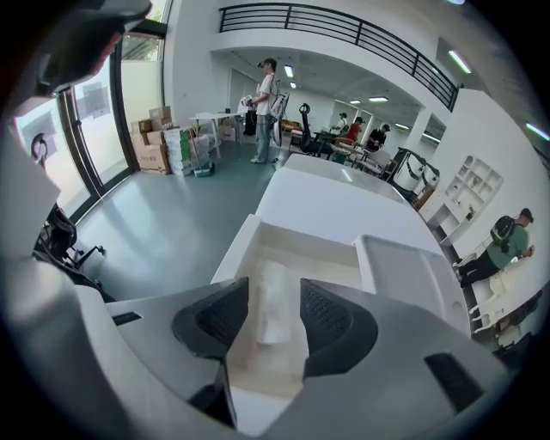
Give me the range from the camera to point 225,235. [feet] 3.7
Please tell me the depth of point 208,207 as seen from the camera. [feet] 4.3
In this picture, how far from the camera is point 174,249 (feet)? 3.0
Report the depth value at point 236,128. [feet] 9.6
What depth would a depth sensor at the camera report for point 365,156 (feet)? 6.8
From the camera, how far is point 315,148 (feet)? 6.6
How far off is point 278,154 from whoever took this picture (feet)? 9.0
